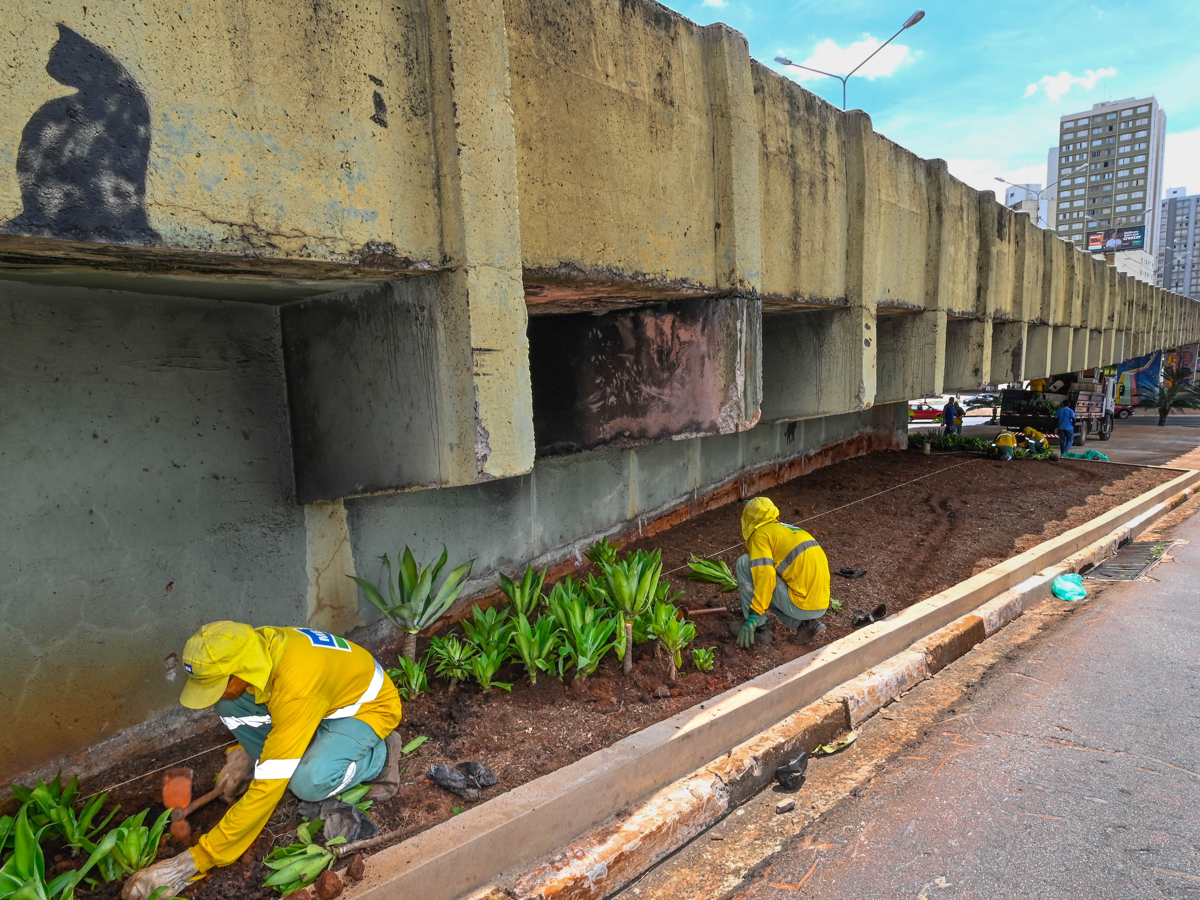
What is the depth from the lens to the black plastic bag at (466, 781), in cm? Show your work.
Edge pixels: (429, 766), (481, 797)
Physical span across the line of sight ≈ 27.7 cm
Span in pixels = √((481 - 429)² + (797 - 766)²) = 61 px
Focal length ≈ 750 px
Distance = focal length · physical span / span in pixels = 750 · 27.7 / 61 = 340.6 cm
